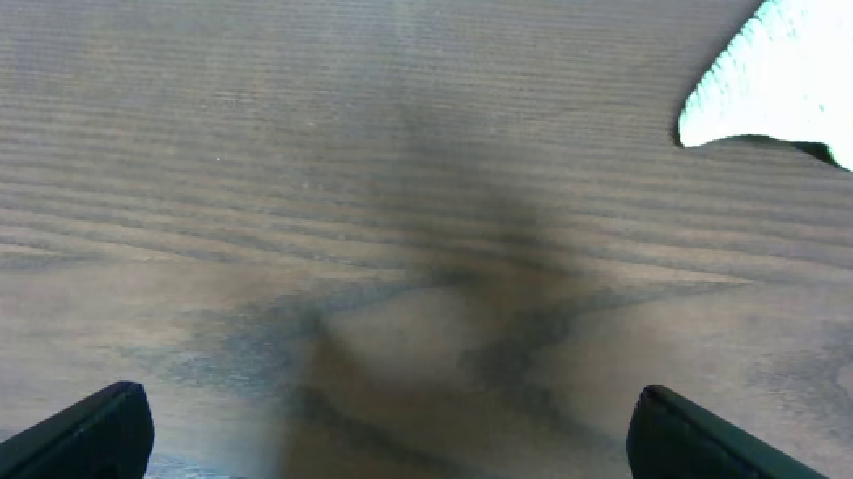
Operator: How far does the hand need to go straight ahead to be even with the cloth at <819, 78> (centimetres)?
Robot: Approximately 17.4 centimetres.
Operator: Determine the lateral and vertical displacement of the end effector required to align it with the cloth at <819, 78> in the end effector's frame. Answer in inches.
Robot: Shift 7.9 inches to the right and 1.1 inches up.
